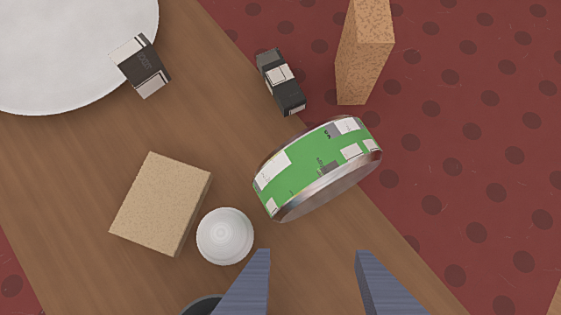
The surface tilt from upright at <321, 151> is 87 degrees.
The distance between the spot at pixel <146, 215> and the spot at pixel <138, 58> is 118 millimetres.
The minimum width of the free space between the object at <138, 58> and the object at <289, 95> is 76 millimetres.
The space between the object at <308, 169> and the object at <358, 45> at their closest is 37 millimetres.
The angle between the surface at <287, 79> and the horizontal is 0 degrees.
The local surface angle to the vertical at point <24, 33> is 90 degrees.
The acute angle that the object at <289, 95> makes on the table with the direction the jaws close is 64 degrees.
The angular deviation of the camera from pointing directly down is 19 degrees.
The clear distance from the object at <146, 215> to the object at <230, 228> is 12 millimetres.
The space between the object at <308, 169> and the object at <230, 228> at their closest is 16 millimetres.
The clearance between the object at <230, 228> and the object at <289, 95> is 89 millimetres.
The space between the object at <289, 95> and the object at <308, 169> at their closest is 43 millimetres.
